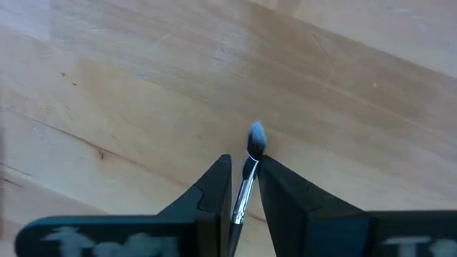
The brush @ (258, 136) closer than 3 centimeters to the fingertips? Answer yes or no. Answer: yes
